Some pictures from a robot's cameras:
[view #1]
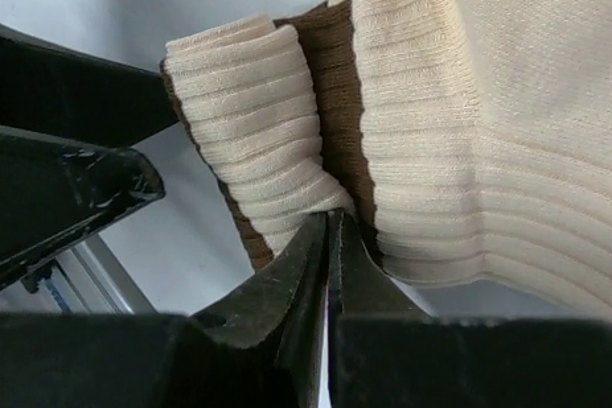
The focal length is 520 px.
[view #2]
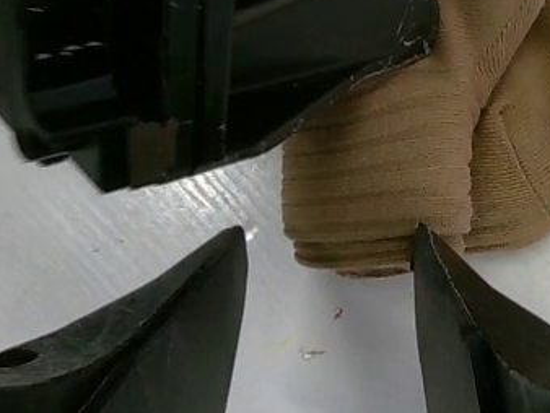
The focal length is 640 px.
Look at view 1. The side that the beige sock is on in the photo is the right.
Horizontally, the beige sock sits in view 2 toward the right.
